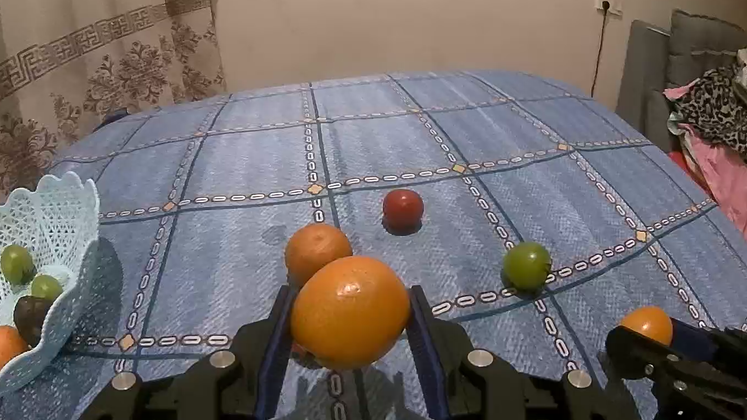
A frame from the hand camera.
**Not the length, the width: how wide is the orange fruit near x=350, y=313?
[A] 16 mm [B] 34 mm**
[B]

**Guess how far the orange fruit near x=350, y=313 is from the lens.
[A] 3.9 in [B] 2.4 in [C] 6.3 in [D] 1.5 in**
[A]

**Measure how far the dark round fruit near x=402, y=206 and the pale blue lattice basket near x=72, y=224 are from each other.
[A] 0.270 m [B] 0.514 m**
[A]

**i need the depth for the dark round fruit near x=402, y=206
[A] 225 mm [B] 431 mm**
[A]

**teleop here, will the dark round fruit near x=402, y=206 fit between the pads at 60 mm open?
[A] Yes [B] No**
[A]

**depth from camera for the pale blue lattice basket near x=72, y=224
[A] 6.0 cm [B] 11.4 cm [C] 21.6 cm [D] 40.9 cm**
[C]

